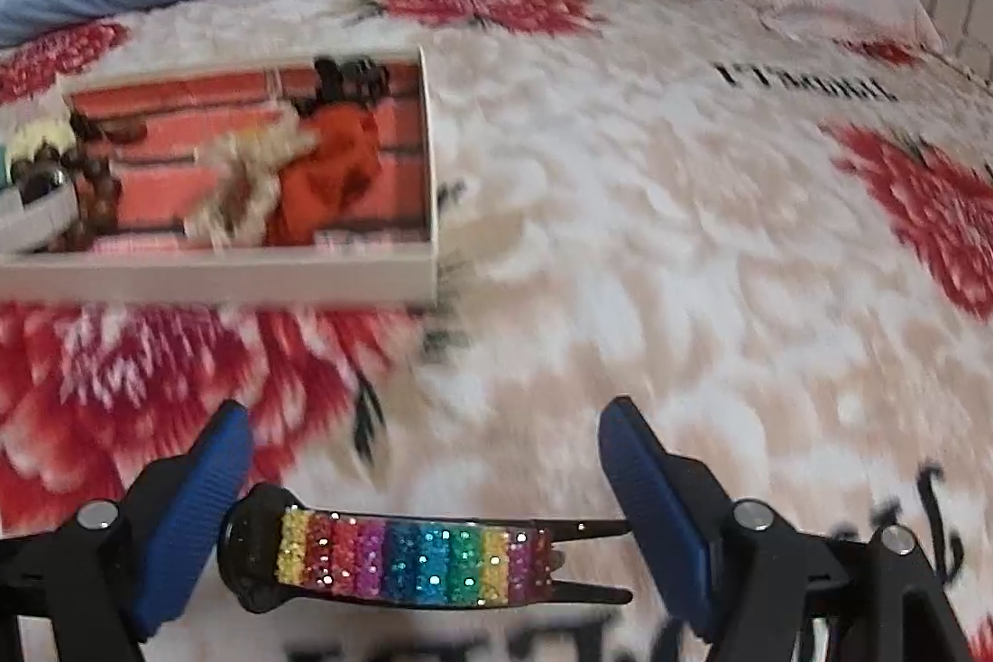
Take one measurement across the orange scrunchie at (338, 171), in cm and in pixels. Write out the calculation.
Physical span ≈ 4.0 cm
Edges: (288, 165), (361, 195)
Apparent span = √((361 − 288)² + (195 − 165)²) = 79 px
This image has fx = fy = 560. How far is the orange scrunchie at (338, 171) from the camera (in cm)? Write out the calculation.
Depth = focal length × physical span ÷ apparent span = 560 × 4.0 ÷ 79 = 28.4 cm
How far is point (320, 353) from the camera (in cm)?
23.7
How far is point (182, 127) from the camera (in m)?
0.387
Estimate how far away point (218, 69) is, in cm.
41.3
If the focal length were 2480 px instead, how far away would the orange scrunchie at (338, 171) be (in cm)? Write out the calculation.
Depth = focal length × physical span ÷ apparent span = 2480 × 4.0 ÷ 79 = 125.6 cm
